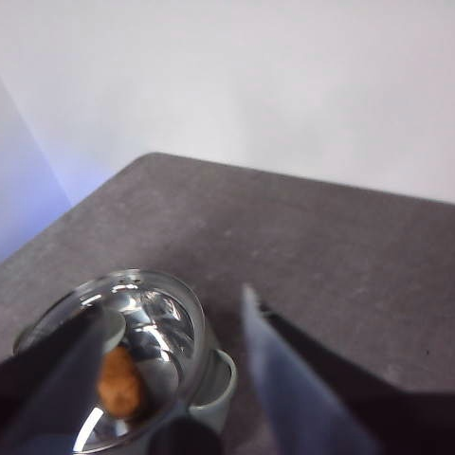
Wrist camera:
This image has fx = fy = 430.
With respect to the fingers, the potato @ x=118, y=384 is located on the left.
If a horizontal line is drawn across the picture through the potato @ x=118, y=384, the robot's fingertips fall above it.
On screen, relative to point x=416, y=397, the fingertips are higher.
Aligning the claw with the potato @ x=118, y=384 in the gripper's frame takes 6.6 centimeters to the left and 26.7 centimeters down.
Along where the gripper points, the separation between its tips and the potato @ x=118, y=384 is 26.9 centimeters.
